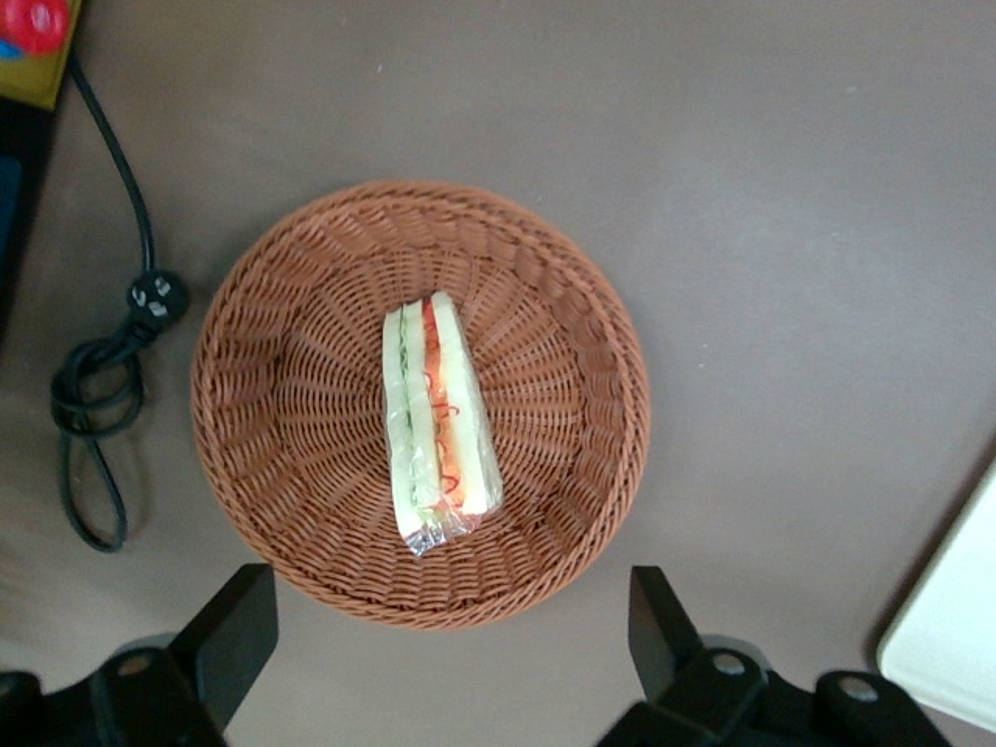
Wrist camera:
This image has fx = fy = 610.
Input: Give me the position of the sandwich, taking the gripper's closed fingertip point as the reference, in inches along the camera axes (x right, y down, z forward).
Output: (-1.0, -1.0, 6.9)
